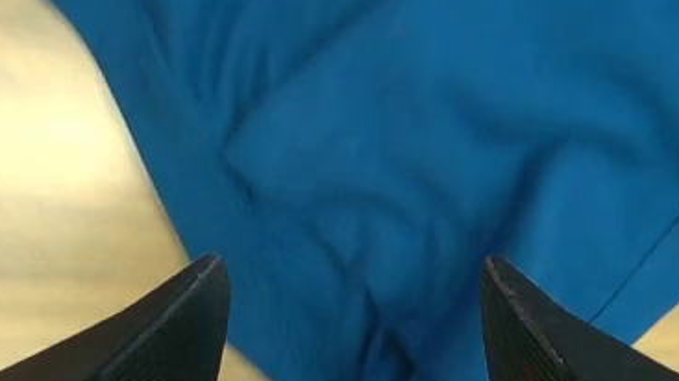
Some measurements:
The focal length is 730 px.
Quick sanity check: is the navy cloth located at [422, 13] closer than 22 cm to the end effector tips?
Options: Yes | No
Answer: Yes
